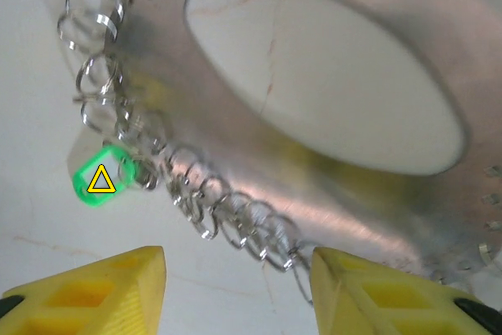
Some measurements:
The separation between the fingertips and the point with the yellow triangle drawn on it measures 105 millimetres.
